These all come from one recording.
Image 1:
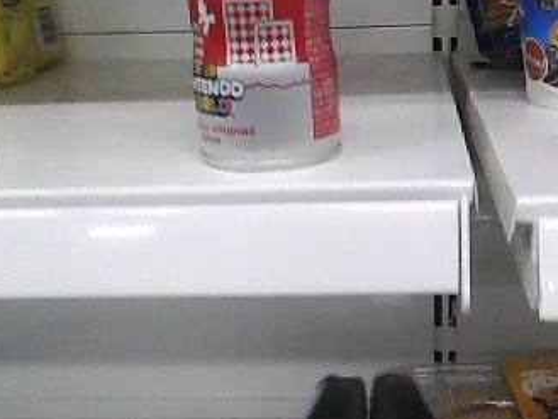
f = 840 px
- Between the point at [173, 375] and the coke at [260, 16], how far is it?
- 48.1 cm
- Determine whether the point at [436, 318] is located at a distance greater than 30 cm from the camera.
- yes
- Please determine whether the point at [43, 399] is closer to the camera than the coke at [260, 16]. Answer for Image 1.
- no
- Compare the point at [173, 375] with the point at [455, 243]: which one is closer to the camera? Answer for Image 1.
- the point at [455, 243]
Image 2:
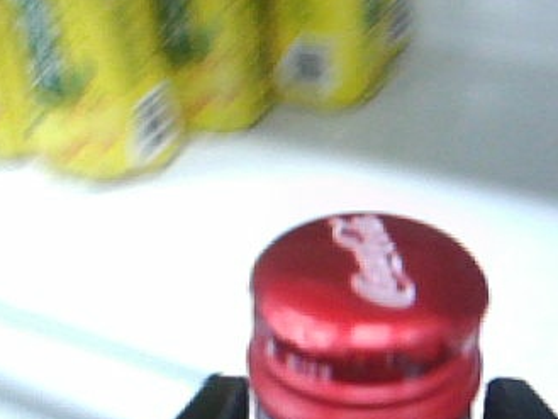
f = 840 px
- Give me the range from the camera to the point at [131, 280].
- 35.8 cm
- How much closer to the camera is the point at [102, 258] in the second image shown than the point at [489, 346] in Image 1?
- 28.7 cm
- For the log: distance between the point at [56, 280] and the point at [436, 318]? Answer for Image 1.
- 43.1 cm
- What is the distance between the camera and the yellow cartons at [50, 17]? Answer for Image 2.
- 36.7 cm
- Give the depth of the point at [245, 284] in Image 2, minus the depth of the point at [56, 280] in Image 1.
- 7.3 cm
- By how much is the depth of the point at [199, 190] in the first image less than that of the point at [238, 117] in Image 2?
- 17.3 cm
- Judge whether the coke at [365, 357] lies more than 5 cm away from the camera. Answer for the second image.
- yes
